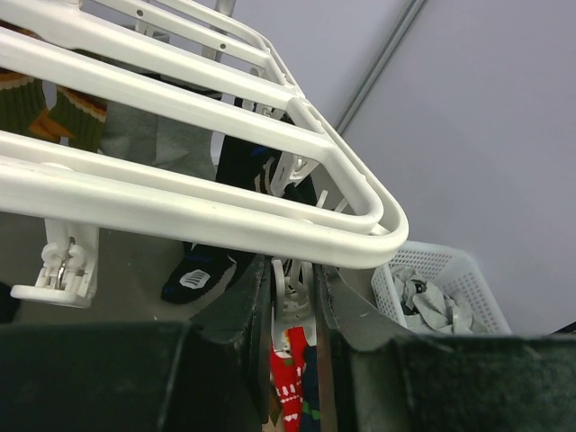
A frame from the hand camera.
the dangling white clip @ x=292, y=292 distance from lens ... 14.3 centimeters
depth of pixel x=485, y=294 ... 74.4 centimeters
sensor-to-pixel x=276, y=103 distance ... 25.8 centimeters
